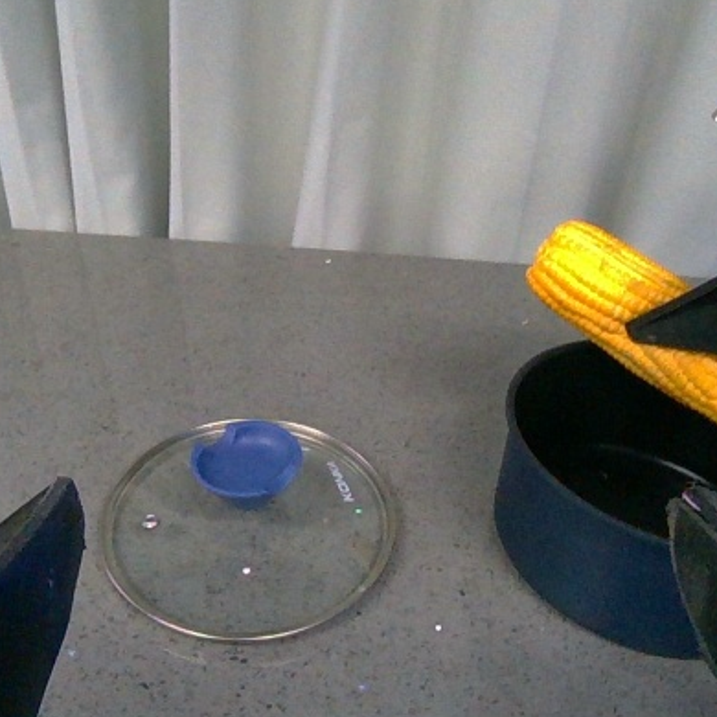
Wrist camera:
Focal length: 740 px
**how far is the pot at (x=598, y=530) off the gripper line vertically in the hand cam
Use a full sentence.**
On the wrist cam picture, the pot at (x=598, y=530) is away from where the fingers aim, vertically, by 163 millimeters down.

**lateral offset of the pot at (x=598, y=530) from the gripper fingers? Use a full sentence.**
Lining my fingers up with the pot at (x=598, y=530) takes a sideways move of 125 millimeters to the right.

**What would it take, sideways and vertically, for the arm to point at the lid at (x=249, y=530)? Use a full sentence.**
For the TCP to aim directly at the lid at (x=249, y=530), the required in-plane correction is 39 millimeters to the left and 229 millimeters down.

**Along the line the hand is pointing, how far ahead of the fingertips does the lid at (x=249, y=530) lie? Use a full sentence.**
The gripper's remaining advance to be level with the lid at (x=249, y=530) is 237 millimeters.

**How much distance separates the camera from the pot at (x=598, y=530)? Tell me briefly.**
The depth of the pot at (x=598, y=530) is 329 millimeters.

